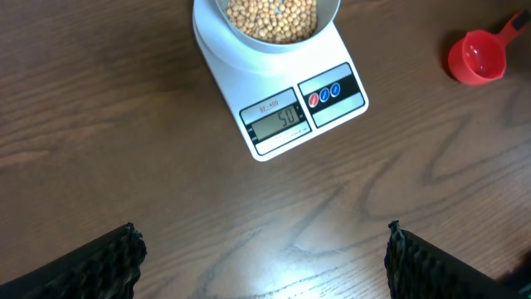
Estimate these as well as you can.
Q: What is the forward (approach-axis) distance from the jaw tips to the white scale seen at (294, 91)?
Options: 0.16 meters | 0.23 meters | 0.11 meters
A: 0.23 meters
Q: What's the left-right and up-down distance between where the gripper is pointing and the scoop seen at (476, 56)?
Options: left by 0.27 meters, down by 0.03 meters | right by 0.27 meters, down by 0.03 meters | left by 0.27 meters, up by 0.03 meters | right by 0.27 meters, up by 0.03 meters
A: right by 0.27 meters, up by 0.03 meters
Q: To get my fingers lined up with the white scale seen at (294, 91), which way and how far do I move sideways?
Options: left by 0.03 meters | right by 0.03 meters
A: right by 0.03 meters
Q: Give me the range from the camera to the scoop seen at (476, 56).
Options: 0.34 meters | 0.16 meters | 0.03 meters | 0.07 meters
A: 0.34 meters
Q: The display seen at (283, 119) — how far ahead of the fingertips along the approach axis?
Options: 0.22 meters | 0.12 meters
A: 0.22 meters
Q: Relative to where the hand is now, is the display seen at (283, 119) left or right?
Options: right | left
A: right
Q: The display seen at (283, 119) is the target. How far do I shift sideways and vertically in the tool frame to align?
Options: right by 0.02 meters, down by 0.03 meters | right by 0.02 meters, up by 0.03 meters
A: right by 0.02 meters, down by 0.03 meters
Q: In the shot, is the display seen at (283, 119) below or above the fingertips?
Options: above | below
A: above
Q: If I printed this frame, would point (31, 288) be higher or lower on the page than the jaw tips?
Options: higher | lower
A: lower
